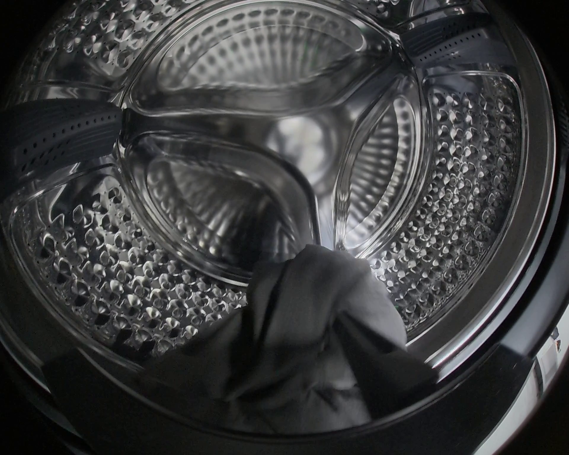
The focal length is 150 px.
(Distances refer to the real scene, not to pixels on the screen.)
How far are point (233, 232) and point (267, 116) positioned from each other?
0.171 metres

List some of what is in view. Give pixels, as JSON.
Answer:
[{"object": "drum", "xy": [473, 178]}]

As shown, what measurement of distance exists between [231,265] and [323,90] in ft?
0.964

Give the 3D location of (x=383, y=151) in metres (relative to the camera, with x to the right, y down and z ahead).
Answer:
(0.153, -0.117, 0.198)

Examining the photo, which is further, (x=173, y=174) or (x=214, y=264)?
(x=214, y=264)

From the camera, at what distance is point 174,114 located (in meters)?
0.134

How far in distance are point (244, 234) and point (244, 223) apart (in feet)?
0.066

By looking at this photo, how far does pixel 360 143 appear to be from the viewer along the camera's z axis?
0.182 meters

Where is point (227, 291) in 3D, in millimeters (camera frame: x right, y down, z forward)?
(-96, 110, 242)

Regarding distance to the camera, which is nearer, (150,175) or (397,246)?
(150,175)

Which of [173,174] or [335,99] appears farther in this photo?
[173,174]

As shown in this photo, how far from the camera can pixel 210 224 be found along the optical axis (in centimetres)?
22.6

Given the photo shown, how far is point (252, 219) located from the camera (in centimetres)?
22.9

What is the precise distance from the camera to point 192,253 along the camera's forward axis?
23.2 cm

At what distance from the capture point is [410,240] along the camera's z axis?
0.243 m

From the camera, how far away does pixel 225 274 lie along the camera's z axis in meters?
0.256

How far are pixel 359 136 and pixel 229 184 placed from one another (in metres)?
0.185

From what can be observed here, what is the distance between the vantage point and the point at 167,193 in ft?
0.587
